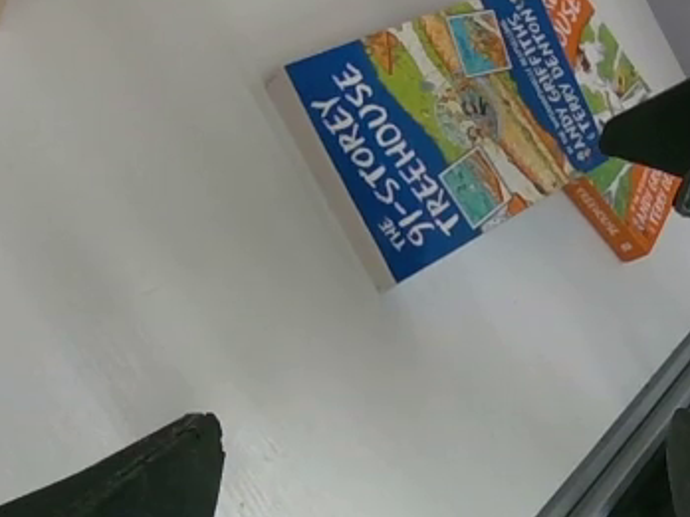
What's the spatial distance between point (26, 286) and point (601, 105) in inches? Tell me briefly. They're about 16.4 inches apart.
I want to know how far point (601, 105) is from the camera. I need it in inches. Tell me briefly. Estimated at 22.6 inches.
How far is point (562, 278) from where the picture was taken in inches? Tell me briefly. About 21.0 inches from the camera.
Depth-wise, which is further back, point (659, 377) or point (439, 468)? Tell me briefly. Farther: point (659, 377)
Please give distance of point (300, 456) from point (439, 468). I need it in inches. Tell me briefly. Around 3.5 inches.
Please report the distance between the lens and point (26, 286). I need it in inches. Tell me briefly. Its depth is about 14.0 inches.
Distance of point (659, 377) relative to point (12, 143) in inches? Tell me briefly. Straight line: 17.9 inches.
